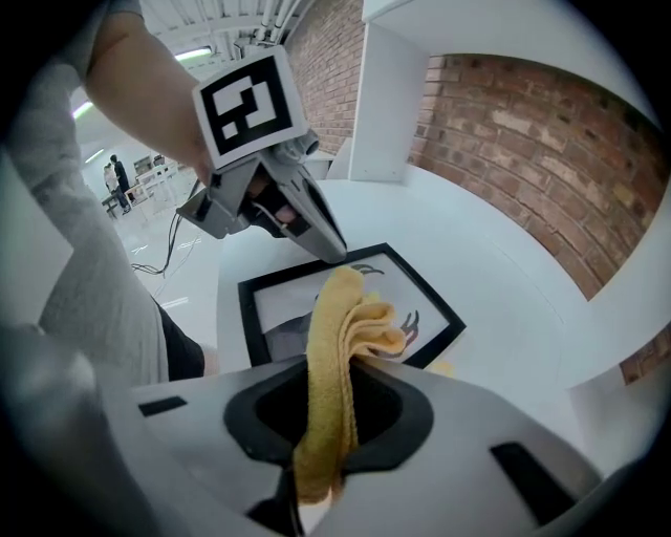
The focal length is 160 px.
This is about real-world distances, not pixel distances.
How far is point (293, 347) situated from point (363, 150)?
55.4 cm

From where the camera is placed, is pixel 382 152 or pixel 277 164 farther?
pixel 382 152

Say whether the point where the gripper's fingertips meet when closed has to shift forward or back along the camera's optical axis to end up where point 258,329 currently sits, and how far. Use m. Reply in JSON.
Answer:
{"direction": "forward", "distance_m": 0.024}

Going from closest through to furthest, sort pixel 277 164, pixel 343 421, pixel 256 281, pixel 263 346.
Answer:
pixel 343 421
pixel 277 164
pixel 263 346
pixel 256 281

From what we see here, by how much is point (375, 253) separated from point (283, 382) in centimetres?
18.5

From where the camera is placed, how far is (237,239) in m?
0.23

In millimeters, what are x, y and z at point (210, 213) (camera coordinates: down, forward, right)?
(-55, 119, -114)

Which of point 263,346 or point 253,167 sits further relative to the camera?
point 263,346

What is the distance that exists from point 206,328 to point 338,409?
1.26 meters

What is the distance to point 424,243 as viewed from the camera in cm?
25.9

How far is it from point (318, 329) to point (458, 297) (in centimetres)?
19.8

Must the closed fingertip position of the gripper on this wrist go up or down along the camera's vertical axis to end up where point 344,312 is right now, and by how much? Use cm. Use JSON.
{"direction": "up", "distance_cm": 2.7}

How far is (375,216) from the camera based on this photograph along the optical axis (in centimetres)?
30.9

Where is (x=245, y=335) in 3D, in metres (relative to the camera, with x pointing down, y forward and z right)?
(0.054, 0.124, -0.078)

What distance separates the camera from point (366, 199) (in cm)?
37.1

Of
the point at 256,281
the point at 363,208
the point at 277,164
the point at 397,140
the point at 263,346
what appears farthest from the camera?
the point at 397,140

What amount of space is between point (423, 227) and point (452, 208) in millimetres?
218

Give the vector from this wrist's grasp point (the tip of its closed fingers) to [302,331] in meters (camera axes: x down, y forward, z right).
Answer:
(-0.001, 0.029, -0.022)

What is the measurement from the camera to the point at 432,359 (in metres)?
0.12

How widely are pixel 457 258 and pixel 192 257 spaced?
2014 mm

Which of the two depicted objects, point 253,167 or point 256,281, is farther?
point 256,281

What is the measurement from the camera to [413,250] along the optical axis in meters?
0.24

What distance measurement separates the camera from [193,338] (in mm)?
837

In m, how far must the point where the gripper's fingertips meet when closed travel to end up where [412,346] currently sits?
0.09

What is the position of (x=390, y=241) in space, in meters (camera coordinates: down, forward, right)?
(-0.053, 0.251, 0.093)

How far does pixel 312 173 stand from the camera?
35.73 inches

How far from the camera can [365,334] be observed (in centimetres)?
10.9
